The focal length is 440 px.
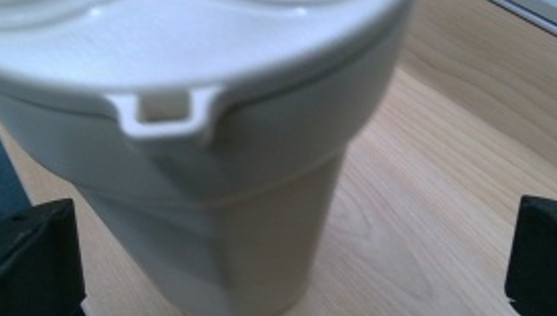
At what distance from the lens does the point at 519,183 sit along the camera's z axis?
0.702 ft

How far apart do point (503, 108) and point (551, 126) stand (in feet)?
0.081

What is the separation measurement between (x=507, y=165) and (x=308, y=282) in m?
0.117

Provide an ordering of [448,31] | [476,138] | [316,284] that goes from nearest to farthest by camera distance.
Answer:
[316,284]
[476,138]
[448,31]

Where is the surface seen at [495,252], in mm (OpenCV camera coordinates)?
(93, 41, 192)

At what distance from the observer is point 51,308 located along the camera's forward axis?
2.73 inches

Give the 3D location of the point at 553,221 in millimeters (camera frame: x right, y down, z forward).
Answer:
(46, 11, 75)

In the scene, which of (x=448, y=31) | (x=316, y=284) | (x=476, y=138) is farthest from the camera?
(x=448, y=31)

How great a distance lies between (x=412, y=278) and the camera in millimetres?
184

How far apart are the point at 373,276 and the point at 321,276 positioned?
0.86 inches

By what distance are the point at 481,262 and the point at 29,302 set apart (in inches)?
6.97

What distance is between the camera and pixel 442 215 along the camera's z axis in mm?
203

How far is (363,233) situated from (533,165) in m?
0.095

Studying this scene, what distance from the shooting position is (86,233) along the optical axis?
0.642 feet

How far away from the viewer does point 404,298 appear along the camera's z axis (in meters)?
0.179

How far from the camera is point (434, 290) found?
0.594ft

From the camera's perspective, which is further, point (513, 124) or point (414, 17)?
point (414, 17)

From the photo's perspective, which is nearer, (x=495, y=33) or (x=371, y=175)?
(x=371, y=175)

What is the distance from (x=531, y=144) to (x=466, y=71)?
58 mm

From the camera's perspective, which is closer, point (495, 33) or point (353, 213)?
point (353, 213)

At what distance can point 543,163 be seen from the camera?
221 mm

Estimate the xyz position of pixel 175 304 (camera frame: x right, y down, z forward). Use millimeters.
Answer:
(-40, 57, 165)

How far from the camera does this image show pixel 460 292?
0.181 m
